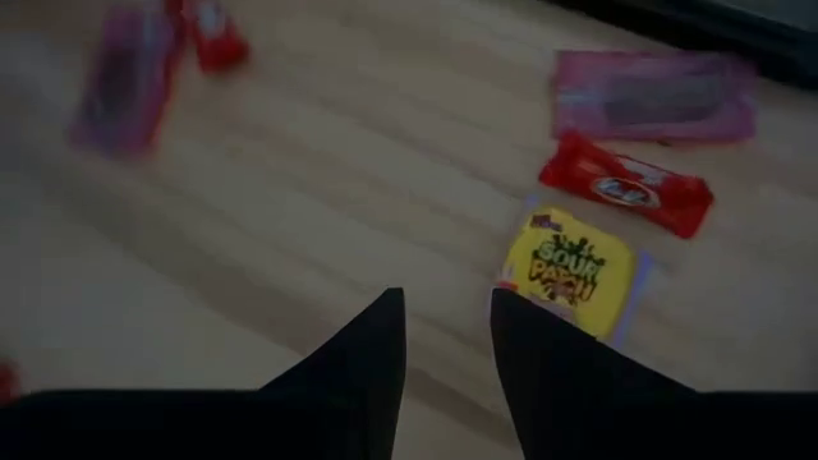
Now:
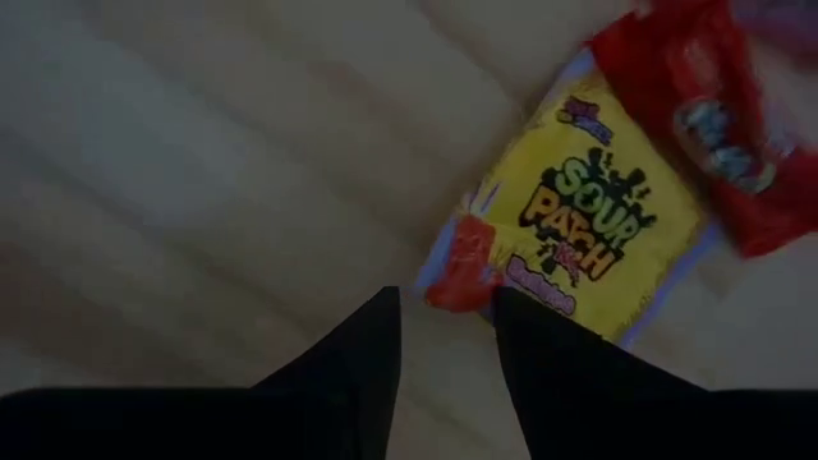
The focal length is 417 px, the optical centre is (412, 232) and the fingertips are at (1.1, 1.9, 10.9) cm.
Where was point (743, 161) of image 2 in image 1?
[639, 195]
